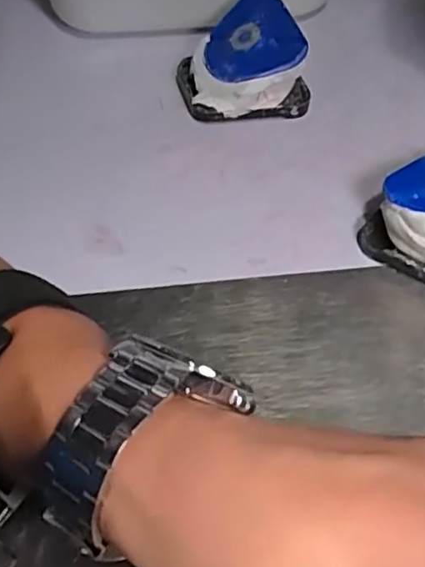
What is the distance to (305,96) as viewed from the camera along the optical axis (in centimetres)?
35.6

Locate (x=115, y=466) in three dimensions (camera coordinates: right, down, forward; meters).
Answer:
(-0.024, 0.045, 0.161)

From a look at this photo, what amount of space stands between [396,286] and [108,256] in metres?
0.136

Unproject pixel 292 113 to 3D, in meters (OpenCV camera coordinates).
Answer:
(0.045, -0.096, 0.352)

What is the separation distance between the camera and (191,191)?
328 mm

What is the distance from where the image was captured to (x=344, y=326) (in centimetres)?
28.2

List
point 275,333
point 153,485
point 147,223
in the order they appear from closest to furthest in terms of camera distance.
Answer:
point 153,485 < point 275,333 < point 147,223

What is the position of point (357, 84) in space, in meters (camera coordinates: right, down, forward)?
(0.089, -0.121, 0.377)

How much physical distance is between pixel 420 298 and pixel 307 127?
0.121 meters

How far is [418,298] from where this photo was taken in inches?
11.43

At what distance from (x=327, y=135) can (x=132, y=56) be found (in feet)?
0.435

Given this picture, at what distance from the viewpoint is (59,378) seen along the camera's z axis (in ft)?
0.595

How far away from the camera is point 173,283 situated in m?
0.295

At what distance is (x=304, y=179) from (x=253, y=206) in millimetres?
32

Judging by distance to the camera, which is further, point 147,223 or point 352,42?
point 352,42

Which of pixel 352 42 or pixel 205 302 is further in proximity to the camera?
pixel 352 42

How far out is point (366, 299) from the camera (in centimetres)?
28.9

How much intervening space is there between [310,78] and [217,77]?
2.44 inches

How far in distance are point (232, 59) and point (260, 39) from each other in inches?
0.73

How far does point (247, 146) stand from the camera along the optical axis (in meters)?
0.347

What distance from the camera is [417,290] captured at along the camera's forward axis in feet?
0.957

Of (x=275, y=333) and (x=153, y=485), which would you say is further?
(x=275, y=333)

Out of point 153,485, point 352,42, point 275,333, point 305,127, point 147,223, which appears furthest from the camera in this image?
point 352,42
